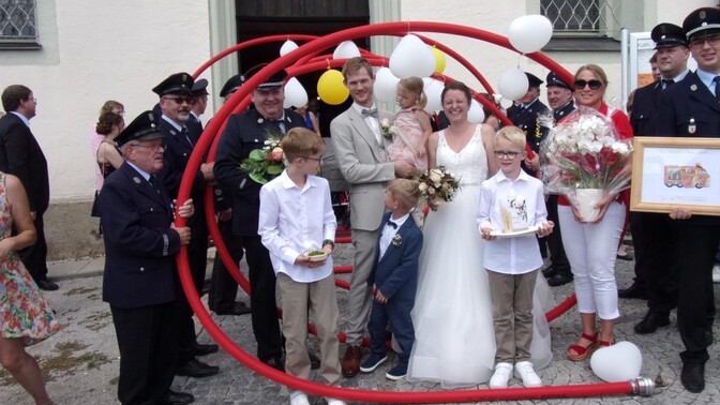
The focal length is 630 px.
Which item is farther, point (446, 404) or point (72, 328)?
point (72, 328)

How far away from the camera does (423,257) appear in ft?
14.9

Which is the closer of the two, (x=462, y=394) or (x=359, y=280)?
(x=462, y=394)

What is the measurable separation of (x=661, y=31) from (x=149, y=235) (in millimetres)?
3874

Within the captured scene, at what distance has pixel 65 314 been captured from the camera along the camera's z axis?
20.4 feet

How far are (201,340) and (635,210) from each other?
348cm

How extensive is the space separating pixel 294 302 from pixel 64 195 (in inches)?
221

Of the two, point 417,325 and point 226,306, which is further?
point 226,306

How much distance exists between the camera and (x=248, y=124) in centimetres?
442

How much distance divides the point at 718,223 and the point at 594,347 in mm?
1242

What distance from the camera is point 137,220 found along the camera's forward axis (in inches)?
143

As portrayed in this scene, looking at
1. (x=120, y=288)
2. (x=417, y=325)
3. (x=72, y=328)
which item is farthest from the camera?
(x=72, y=328)

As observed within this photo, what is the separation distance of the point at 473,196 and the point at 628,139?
108 cm

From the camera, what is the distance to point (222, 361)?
477 centimetres

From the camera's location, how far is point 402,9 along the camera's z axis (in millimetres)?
8691

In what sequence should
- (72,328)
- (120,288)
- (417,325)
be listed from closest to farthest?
(120,288)
(417,325)
(72,328)

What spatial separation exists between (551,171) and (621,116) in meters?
0.63

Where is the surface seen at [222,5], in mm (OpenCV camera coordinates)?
(-1837, -2627, 8617)

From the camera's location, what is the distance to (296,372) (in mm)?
3928

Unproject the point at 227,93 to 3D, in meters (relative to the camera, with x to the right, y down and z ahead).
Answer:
(-1.07, -0.88, 5.23)

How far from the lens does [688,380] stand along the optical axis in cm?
381

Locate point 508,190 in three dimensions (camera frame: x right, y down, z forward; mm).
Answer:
(954, -79, 4045)

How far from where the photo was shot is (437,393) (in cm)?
379
